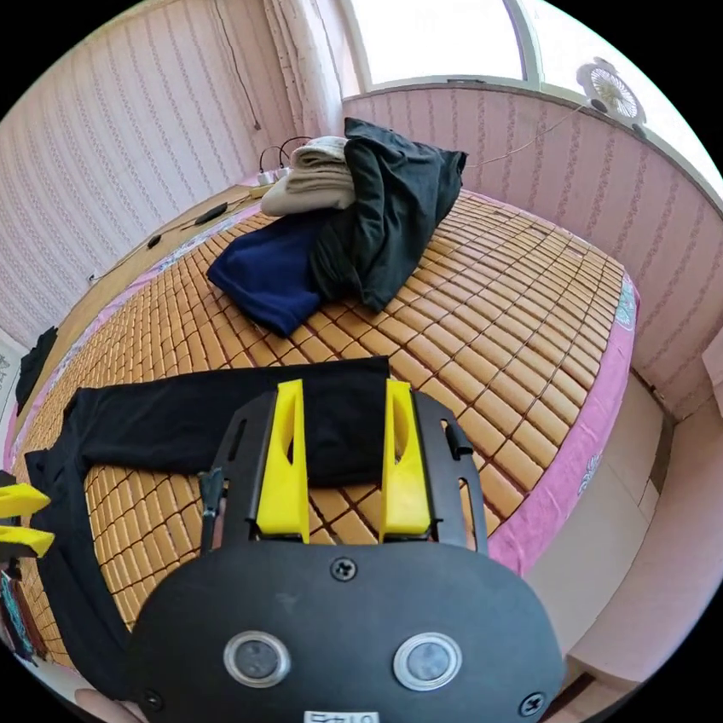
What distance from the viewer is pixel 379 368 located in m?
0.265

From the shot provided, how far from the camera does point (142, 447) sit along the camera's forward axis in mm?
228

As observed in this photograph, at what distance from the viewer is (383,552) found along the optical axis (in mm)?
44

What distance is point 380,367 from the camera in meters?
0.265

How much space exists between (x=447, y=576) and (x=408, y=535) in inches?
0.74

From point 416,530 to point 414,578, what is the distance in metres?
0.018

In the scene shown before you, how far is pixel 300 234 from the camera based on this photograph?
391mm

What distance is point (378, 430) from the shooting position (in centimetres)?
22.3

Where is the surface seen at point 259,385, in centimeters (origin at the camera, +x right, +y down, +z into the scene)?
(-12.4, 2.8, 27.2)

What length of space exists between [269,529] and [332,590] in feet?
0.088

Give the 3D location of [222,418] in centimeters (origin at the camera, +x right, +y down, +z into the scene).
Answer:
(-16.6, 6.6, 25.0)

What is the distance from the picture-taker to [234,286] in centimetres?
35.9

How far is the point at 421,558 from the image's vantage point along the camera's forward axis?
0.042 metres

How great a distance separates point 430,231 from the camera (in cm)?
35.1

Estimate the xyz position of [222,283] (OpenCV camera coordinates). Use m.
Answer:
(-0.256, -0.150, 0.386)
